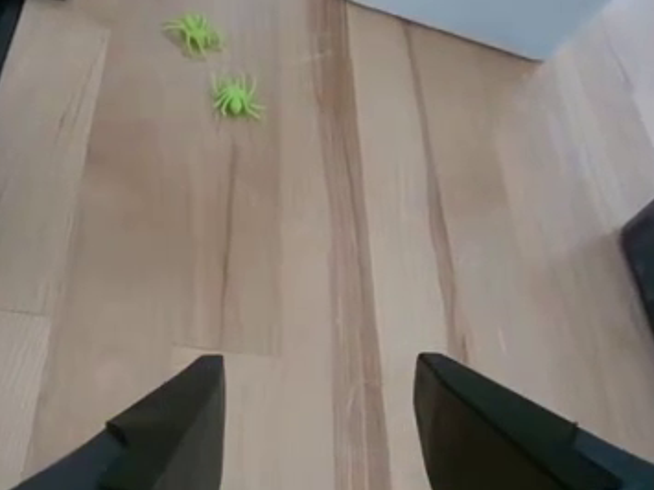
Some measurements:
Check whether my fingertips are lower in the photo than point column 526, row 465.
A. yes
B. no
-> B
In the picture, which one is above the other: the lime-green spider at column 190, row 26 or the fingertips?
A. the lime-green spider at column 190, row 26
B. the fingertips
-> A
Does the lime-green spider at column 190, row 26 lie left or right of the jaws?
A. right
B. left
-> B
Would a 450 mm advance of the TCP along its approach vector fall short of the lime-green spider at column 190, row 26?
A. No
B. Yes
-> A
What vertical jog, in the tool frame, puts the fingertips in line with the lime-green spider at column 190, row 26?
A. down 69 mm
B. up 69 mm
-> B
